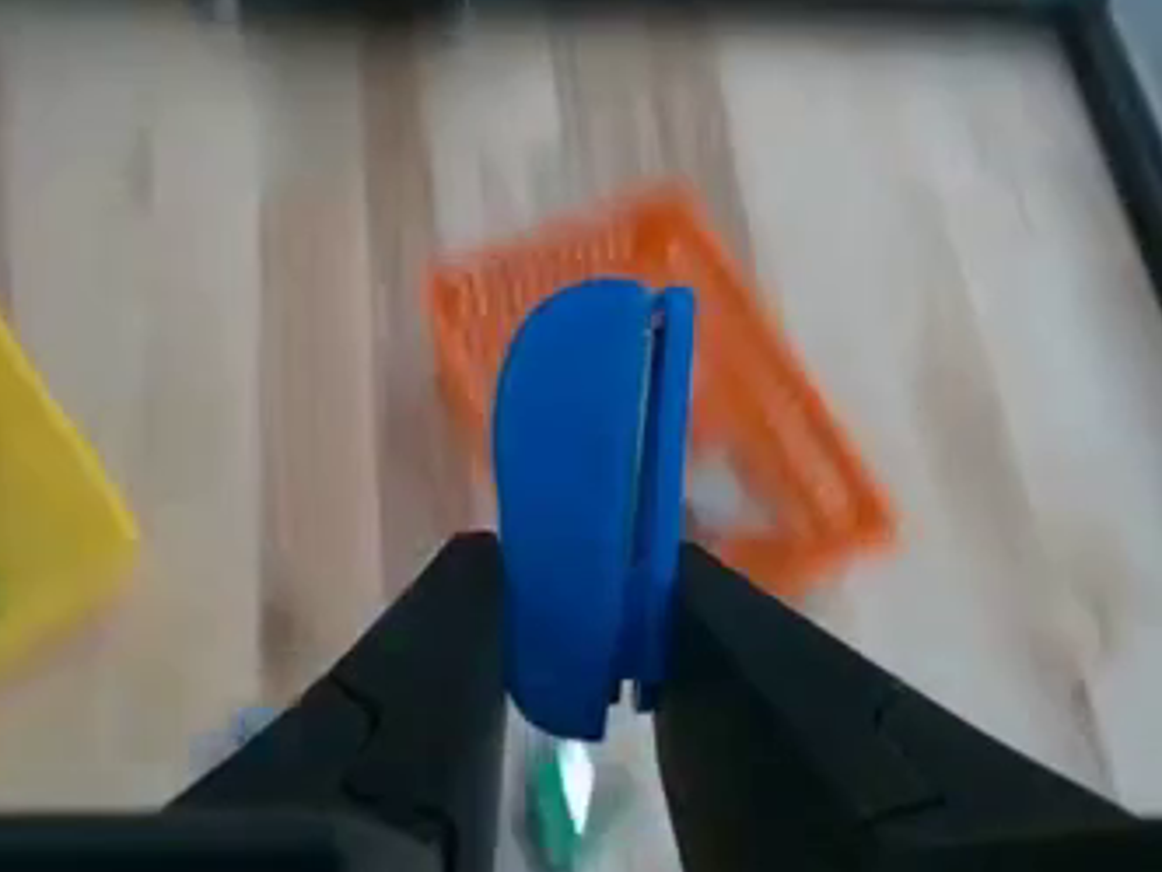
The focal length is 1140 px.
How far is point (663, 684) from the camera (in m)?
0.094
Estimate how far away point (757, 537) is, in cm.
40.3
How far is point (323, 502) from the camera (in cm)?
41.3
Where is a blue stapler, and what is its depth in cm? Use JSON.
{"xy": [593, 495], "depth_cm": 9.4}
